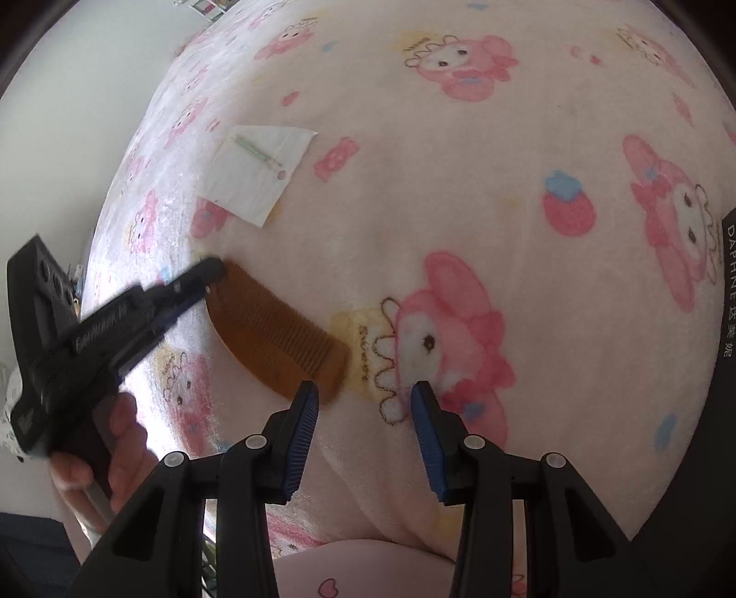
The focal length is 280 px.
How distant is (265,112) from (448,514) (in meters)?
0.31

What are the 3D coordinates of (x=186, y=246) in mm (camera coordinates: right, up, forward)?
(-154, 59, 206)

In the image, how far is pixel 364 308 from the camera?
0.14 metres

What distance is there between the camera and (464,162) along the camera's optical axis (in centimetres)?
11.9

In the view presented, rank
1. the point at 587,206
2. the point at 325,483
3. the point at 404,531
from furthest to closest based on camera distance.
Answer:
1. the point at 325,483
2. the point at 404,531
3. the point at 587,206

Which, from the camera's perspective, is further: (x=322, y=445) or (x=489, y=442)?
(x=322, y=445)

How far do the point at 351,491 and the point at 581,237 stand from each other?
166mm

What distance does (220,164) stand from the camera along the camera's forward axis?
0.652ft

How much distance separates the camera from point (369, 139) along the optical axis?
0.468 feet

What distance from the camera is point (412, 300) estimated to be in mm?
125

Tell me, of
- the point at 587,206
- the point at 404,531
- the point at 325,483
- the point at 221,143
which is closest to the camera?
the point at 587,206

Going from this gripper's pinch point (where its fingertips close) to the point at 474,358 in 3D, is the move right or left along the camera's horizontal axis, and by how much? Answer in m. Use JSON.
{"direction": "right", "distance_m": 0.044}

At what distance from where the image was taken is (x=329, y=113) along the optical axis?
0.16 m

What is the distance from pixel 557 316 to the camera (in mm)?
97

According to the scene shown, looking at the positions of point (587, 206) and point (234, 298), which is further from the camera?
point (234, 298)

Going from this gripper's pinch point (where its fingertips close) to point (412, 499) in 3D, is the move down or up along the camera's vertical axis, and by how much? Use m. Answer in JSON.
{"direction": "down", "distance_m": 0.053}

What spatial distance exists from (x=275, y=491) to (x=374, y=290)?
0.315 feet

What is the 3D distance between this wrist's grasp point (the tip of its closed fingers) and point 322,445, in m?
0.04

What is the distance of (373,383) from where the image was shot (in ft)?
0.42

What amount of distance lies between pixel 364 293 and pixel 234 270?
98 mm

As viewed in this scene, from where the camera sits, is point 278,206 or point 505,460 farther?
point 278,206

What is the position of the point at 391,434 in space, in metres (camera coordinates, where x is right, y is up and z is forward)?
(0.013, -0.056, 0.123)

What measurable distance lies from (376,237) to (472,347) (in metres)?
0.07

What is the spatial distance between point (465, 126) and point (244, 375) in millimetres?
195

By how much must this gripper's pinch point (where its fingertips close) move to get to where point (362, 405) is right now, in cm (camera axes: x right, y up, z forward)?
(-0.2, -0.7, 0.1)

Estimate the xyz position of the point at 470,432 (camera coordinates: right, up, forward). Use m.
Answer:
(0.045, -0.050, 0.108)

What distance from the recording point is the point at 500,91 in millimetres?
111
